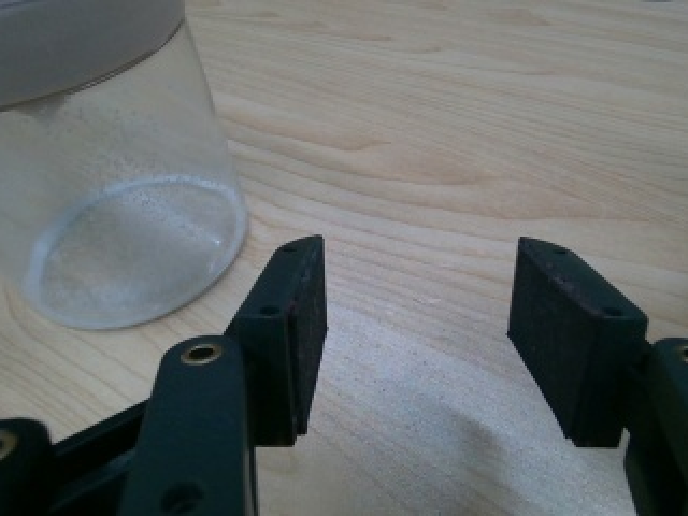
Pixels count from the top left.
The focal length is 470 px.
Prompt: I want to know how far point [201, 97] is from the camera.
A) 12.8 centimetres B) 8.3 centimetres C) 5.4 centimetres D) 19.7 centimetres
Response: A)

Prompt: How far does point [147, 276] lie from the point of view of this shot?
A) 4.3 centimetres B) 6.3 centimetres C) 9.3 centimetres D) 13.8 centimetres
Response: D)

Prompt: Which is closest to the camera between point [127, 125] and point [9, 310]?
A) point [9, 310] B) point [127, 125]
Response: B)

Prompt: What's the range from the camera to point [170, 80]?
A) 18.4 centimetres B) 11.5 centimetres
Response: B)

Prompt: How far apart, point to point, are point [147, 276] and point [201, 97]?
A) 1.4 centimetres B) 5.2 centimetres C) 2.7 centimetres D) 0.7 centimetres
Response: B)

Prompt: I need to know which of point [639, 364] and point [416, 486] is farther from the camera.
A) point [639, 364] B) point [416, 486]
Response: B)

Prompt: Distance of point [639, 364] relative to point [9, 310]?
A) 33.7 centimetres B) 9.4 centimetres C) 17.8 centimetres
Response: C)

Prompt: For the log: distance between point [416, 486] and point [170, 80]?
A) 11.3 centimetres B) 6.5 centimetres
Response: A)

